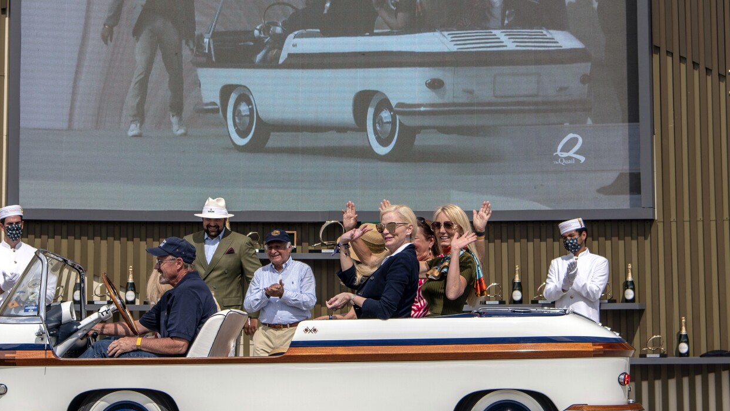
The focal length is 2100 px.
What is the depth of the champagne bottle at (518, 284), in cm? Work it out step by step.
Endpoints: (517, 264), (517, 303)
Real span ≈ 38.6 cm
Span in the image = 303 - 264 = 39 px
Distance = focal length · real span / span in the image = 2100 · 38.6 / 39 = 2078.5 cm
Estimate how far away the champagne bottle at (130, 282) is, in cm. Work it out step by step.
Endpoints: (130, 265), (130, 304)
Real span ≈ 39.6 cm
Span in the image = 304 - 265 = 39 px
Distance = focal length · real span / span in the image = 2100 · 39.6 / 39 = 2132.3 cm
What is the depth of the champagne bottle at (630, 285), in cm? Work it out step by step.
Endpoints: (629, 263), (629, 302)
Real span ≈ 38.8 cm
Span in the image = 302 - 263 = 39 px
Distance = focal length · real span / span in the image = 2100 · 38.8 / 39 = 2089.2 cm
